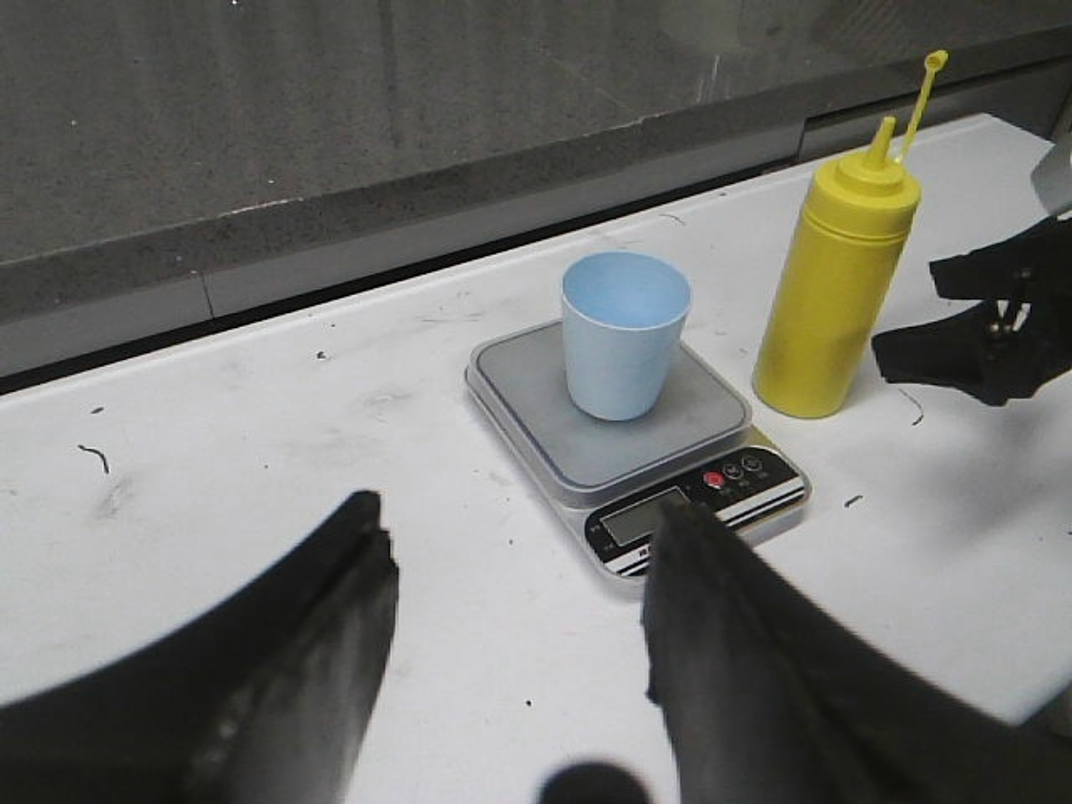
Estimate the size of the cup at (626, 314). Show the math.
Real size ~ 10.1 cm
Endpoints: (626, 252), (626, 419)
Size in pixels = 419 - 252 = 167 px
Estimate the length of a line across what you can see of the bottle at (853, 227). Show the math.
Real size ~ 6.0 cm
Endpoints: (801, 208), (901, 246)
Size in pixels = sqrt((901 - 801)**2 + (246 - 208)**2) = 107 px
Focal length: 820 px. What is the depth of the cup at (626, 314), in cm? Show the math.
Depth = focal length * real size / size in pixels = 820 * 10.1 / 167 = 49.6 cm
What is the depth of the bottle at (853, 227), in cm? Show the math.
Depth = focal length * real size / size in pixels = 820 * 6.0 / 107 = 46.0 cm
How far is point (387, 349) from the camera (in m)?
0.609
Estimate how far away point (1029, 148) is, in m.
0.895
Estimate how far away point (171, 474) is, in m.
0.510
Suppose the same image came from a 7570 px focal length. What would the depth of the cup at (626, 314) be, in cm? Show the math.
Depth = focal length * real size / size in pixels = 7570 * 10.1 / 167 = 457.8 cm
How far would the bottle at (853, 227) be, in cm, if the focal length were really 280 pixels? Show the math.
Depth = focal length * real size / size in pixels = 280 * 6.0 / 107 = 15.7 cm
